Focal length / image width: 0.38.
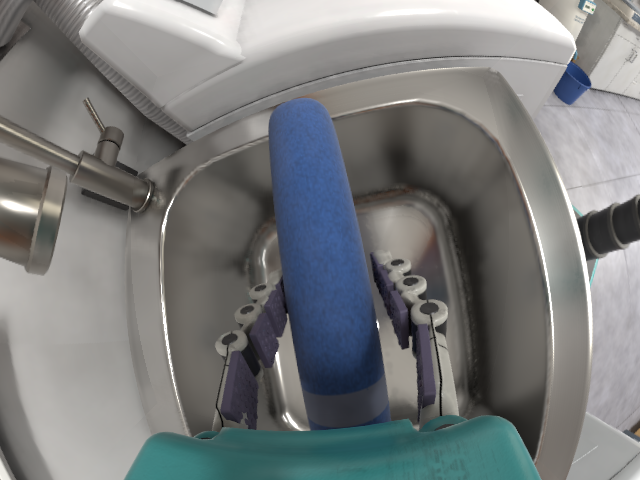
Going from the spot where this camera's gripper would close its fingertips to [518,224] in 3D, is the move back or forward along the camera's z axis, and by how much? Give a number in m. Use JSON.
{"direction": "forward", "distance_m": 0.043}

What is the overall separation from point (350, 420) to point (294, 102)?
18.3 cm

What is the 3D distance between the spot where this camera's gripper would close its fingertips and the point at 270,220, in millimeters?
366

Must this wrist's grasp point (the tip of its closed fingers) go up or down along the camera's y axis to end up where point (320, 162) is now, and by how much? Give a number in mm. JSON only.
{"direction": "up", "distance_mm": 71}

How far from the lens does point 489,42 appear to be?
0.202 m

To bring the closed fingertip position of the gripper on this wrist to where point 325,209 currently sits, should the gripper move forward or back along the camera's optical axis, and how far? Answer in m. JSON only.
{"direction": "back", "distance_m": 0.029}

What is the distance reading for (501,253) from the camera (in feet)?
0.767

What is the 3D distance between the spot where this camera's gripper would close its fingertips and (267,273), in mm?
381

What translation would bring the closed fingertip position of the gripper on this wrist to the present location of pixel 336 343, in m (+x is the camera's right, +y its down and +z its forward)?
(0.000, 0.017, -0.045)

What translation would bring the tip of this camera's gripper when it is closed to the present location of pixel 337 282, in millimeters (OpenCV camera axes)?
(1, -10, -38)

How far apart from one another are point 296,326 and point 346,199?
71mm

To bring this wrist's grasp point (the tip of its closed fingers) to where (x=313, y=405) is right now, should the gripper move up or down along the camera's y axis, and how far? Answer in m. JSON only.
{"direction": "down", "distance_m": 0.053}

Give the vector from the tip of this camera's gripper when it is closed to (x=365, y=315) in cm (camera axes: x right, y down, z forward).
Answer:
(1.5, 0.7, -3.6)

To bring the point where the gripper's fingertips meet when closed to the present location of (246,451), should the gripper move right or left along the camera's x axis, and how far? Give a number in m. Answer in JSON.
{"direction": "left", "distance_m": 0.021}

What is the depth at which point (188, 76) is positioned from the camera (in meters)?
0.236

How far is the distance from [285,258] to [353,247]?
0.035m

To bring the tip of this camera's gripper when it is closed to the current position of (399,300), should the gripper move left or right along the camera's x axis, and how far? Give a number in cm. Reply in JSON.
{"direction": "right", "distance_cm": 2.7}

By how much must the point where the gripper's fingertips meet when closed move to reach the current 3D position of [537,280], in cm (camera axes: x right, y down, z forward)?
(20.5, 1.0, 1.8)

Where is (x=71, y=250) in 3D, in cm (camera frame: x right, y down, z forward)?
(-41.3, 1.7, 24.7)

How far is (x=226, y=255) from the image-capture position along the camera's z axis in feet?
1.380
